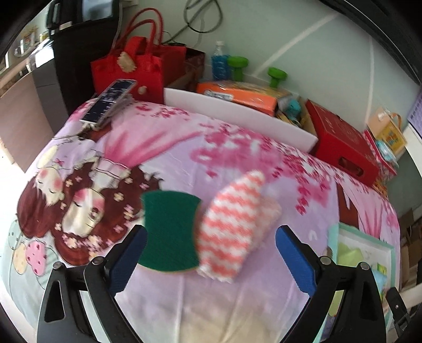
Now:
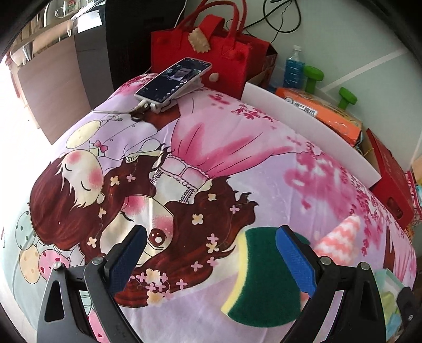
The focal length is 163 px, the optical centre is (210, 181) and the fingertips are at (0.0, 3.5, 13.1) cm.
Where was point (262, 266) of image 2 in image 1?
[154, 219]
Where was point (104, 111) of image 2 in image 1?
[60, 137]
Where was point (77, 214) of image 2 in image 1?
[48, 211]
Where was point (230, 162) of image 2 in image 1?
[143, 153]
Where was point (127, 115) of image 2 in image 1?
[76, 137]
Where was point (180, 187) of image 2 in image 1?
[108, 178]
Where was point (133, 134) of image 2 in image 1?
[79, 149]
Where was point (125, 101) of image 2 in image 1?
[74, 126]
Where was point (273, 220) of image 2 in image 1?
[176, 189]
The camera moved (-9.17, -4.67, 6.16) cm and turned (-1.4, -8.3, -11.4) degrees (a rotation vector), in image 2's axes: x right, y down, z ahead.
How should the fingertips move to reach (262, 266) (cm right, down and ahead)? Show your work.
In image 1: (154, 219)
Lens distortion: too large to triangulate
Depth by eye: about 12.2 cm
Right of the camera: about 4.6 cm
Down from the camera: about 7.4 cm
Offset = (right, down, depth) - fingertips = (4.6, 7.4, 12.2) - (0.0, 3.5, 13.1) = (4.6, 3.9, -0.9) cm
Would the fingertips close on that exact spot? no
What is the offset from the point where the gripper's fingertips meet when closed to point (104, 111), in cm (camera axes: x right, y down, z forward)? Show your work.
In image 1: (60, 137)
Lens distortion: too large to triangulate
Depth by eye: about 21.7 cm
Right of the camera: about -18.3 cm
Down from the camera: about -12.1 cm
Offset = (right, down, depth) - fingertips = (-18.3, -12.1, 21.7) - (0.0, 3.5, 13.1) = (-18.3, -15.6, 8.6) cm
Would the fingertips close on that exact spot? no
